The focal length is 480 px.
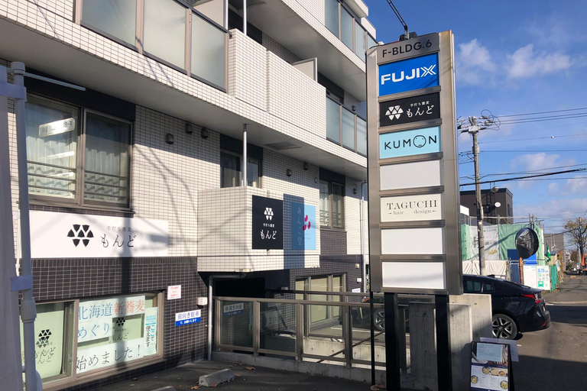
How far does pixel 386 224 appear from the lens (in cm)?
742

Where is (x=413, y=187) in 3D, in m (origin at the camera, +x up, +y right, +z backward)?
(0.12, 1.83, -7.30)

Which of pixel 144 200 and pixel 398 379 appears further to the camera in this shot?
pixel 144 200

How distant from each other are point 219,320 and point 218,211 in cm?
224

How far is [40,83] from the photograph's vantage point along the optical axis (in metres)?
7.04

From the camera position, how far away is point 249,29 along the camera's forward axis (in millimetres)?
11977

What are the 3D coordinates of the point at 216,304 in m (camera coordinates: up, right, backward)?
(-2.22, -1.56, -9.79)

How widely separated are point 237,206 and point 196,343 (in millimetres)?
2827

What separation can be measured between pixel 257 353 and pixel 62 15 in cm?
654

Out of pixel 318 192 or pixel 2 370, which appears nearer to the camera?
pixel 2 370

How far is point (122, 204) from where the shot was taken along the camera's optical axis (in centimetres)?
832

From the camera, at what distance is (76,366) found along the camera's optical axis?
23.7 feet

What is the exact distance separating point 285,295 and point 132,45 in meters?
7.13

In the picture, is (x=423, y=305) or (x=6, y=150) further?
(x=423, y=305)

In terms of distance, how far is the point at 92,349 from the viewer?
7.60 meters

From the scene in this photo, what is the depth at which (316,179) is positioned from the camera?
14383 mm

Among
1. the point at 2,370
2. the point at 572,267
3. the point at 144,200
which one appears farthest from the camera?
the point at 572,267

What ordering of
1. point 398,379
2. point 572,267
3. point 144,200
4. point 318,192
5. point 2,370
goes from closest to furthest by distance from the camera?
point 2,370, point 398,379, point 144,200, point 318,192, point 572,267

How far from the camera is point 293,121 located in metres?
11.3

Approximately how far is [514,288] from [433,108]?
6885mm

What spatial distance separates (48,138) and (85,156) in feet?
2.19

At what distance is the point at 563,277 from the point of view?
55.9 metres

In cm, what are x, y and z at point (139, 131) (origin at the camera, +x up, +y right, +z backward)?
(115, -278, -867)
